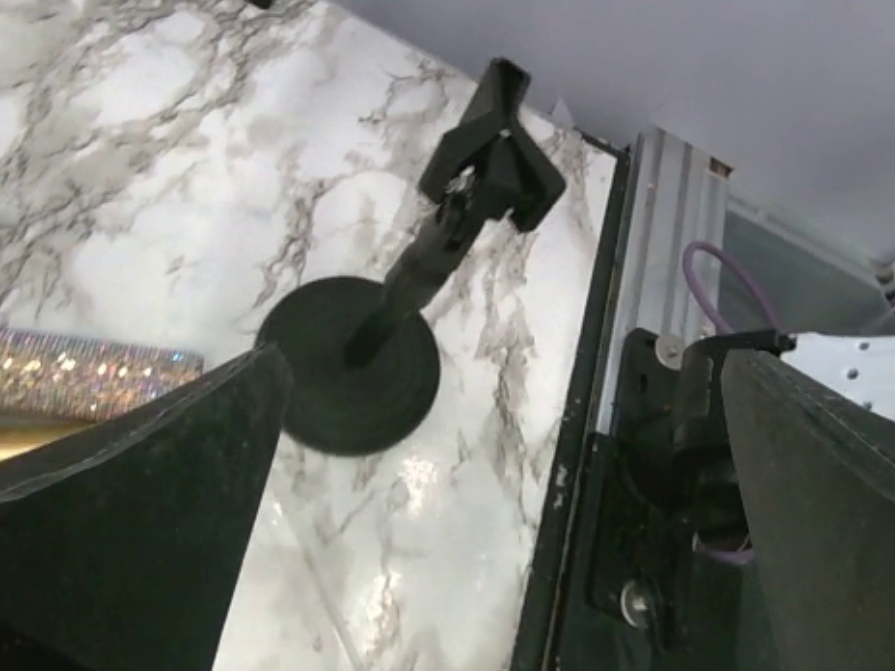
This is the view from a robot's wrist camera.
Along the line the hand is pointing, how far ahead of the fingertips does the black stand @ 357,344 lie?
Roughly 159 millimetres.

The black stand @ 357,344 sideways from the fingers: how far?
96 millimetres to the left, more or less.

